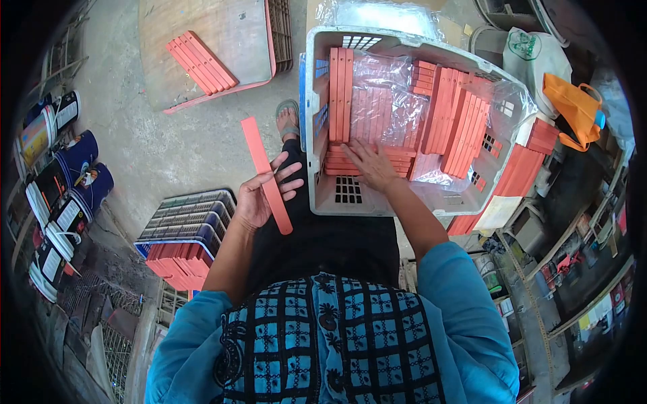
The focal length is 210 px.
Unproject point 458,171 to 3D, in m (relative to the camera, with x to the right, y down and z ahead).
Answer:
(0.353, -0.095, 0.467)

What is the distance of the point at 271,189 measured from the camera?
363 mm

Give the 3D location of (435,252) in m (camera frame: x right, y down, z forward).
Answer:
(0.159, 0.067, 0.266)

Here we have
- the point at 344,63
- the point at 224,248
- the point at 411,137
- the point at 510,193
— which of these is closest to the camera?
the point at 224,248

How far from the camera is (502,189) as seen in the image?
1.857 feet

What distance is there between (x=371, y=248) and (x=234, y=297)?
1.019 ft

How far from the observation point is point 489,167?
1.423ft

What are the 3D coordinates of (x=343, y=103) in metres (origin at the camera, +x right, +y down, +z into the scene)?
(0.038, -0.227, 0.417)

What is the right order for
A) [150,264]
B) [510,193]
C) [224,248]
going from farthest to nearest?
[150,264] → [510,193] → [224,248]

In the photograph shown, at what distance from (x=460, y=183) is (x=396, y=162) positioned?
8.62 inches

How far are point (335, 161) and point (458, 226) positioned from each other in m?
0.57

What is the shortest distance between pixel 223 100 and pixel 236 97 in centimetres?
6.6

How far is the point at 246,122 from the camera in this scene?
1.029ft

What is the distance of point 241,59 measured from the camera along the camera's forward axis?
384 millimetres

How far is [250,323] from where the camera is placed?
0.16 metres

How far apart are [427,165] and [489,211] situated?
1.534ft

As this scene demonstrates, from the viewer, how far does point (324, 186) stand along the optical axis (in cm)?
53.1

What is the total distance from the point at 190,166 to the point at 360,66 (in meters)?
0.97

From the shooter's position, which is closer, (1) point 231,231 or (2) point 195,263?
(1) point 231,231

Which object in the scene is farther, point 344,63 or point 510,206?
point 510,206

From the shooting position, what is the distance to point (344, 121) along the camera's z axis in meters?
0.45

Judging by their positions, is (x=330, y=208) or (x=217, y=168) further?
(x=217, y=168)

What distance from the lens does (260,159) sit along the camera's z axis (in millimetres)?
339
